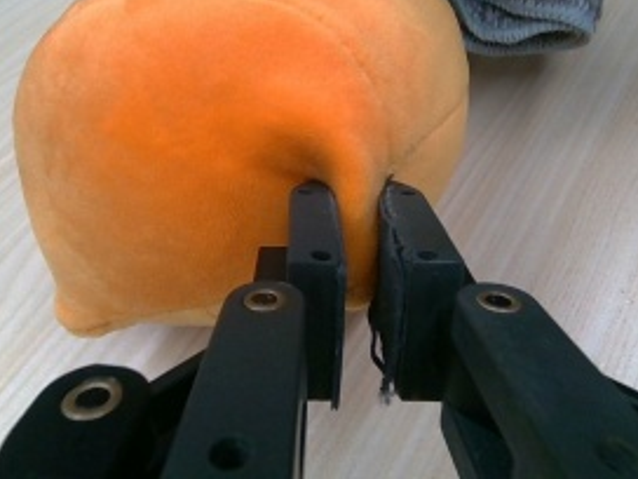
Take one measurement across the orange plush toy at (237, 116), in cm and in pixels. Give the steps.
Physical size ≈ 10.9 cm
Edges: (17, 139), (466, 93)
Size in pixels = √((466 − 17)² + (139 − 93)²) = 451 px
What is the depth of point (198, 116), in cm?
9.9
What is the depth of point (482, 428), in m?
0.072
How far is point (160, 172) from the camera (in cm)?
10.5
